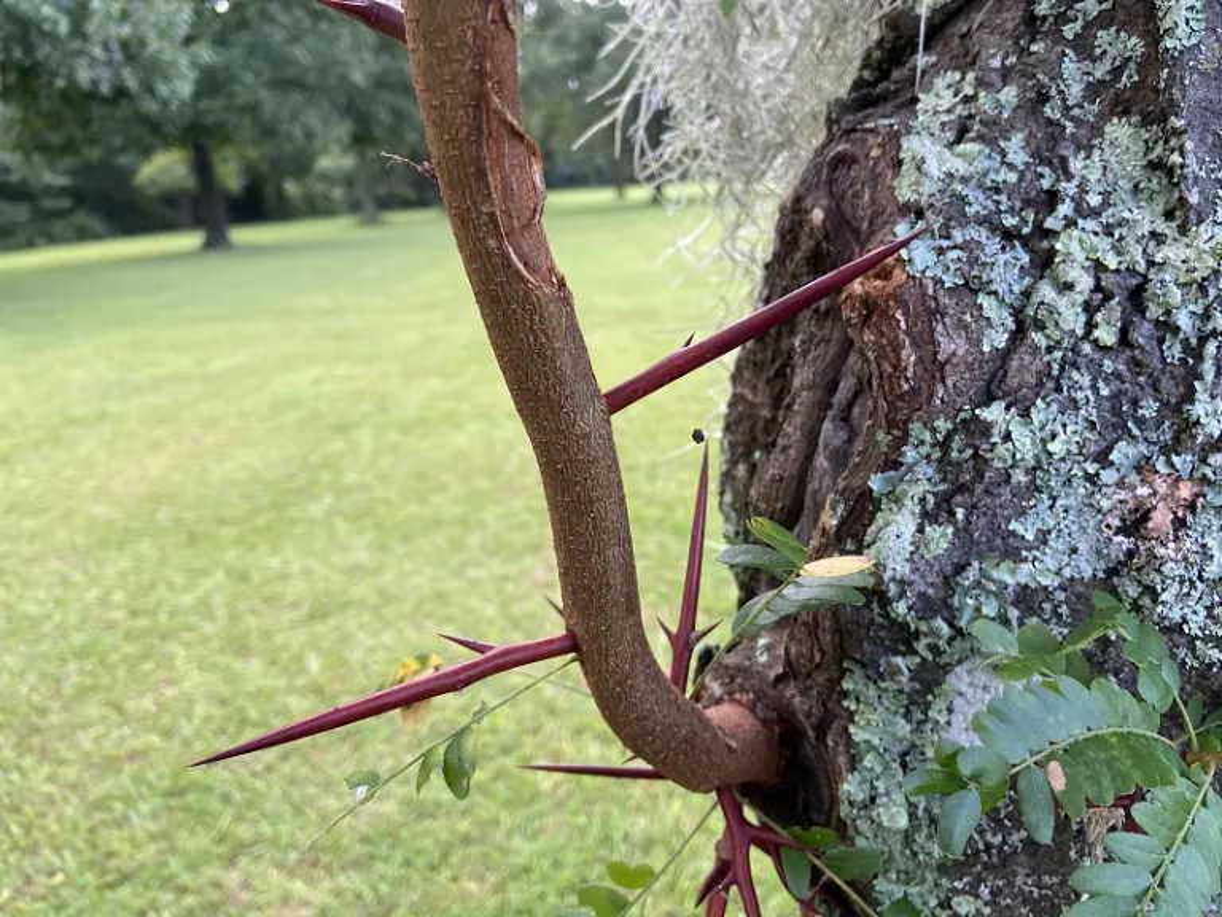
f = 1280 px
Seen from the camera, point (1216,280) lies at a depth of 14.1 inches.
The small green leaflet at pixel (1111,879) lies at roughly 11.9 inches from the camera.
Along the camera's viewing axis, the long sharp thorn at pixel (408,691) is 13.1 inches out.
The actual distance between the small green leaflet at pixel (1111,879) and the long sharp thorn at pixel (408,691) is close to 7.0 inches.
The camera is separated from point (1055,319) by 14.7 inches.
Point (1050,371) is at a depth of 14.7 inches.
